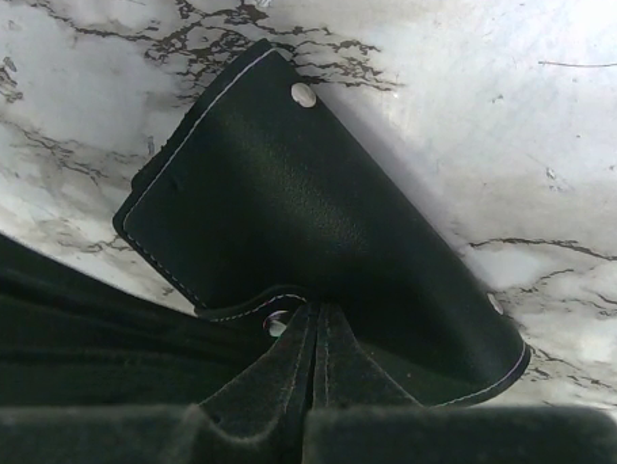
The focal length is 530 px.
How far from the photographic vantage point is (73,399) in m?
0.10

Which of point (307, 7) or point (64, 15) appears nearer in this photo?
point (307, 7)

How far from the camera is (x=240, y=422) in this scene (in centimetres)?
7.1

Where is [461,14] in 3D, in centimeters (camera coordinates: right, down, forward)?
(3.3, -4.7, 11.2)

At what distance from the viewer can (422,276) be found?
0.13 metres

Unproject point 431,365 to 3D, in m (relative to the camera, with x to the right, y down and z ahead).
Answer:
(0.033, 0.035, 0.138)

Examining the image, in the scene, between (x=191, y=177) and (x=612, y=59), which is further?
(x=191, y=177)

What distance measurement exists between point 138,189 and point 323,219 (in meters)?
0.05

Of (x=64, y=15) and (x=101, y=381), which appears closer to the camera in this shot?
(x=101, y=381)

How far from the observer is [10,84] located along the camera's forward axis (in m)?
0.18

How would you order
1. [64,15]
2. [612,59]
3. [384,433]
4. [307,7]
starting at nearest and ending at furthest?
[384,433] → [612,59] → [307,7] → [64,15]

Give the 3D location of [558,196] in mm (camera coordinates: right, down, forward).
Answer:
(60, -9, 123)

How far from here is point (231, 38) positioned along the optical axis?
137 millimetres

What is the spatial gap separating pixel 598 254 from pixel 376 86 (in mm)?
68

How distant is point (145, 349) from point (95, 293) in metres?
0.02

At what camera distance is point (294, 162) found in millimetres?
126

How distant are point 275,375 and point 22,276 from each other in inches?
2.35

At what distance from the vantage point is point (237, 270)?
0.15 metres

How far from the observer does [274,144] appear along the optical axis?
0.12 metres

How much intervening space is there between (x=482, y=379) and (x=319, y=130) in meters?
0.07

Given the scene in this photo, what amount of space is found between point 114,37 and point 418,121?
0.09m

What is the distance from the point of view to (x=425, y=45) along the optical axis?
4.68 inches

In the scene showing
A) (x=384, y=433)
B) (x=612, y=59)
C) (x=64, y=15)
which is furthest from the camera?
(x=64, y=15)
